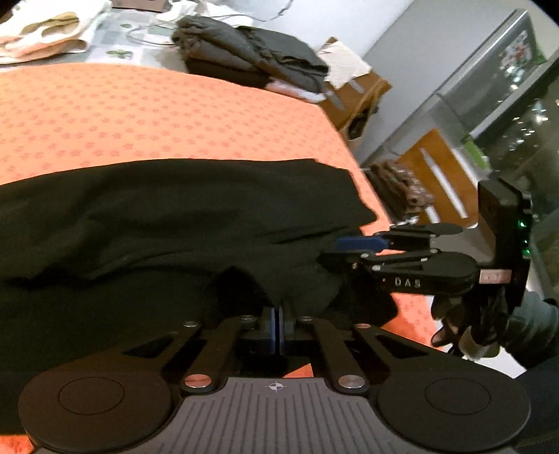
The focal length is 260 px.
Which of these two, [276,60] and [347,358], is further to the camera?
[276,60]

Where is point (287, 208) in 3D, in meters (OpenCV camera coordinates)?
(0.012, -0.038, 0.281)

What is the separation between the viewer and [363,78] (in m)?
0.896

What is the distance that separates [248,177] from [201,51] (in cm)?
26.4

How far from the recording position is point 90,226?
145 mm

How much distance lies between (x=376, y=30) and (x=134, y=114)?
139.6 centimetres

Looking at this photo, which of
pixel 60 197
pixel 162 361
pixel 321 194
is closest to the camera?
pixel 162 361

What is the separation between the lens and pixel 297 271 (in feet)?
0.775

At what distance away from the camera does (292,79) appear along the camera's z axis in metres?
0.456

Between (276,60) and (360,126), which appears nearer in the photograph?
(276,60)

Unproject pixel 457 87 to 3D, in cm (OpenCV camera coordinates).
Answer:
(80.4, -69.0, 79.7)

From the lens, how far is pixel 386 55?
101.5 cm

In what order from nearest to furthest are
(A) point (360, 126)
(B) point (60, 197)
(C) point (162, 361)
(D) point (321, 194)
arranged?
(C) point (162, 361) < (B) point (60, 197) < (D) point (321, 194) < (A) point (360, 126)

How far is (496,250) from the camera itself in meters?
0.149

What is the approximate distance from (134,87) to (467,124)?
1.650 meters

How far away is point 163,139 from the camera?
0.886 ft

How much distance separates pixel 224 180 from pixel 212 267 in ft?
0.322

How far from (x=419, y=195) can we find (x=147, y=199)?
2.531 feet

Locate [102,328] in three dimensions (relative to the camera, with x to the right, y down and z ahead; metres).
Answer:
(-0.115, 0.057, 0.140)

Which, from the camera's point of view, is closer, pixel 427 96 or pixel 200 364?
pixel 200 364

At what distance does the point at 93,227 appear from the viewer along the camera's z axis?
14.6 centimetres

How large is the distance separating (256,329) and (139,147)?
0.812 feet

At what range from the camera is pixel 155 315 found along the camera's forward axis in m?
0.165
